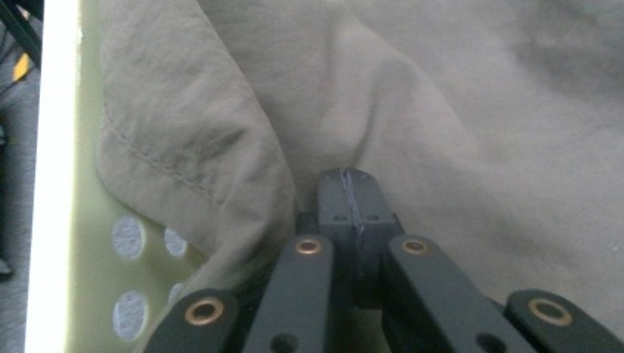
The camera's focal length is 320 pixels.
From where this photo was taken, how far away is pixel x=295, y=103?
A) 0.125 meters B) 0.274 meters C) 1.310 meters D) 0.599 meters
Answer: A)
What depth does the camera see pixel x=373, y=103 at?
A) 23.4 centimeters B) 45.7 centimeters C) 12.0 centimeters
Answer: C)
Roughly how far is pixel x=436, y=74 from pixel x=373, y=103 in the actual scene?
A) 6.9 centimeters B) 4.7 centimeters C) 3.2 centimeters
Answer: C)
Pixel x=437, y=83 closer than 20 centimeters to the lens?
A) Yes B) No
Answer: A)
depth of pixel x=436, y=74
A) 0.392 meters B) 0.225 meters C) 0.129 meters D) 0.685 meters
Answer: C)
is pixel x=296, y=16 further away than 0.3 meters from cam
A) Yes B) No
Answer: B)
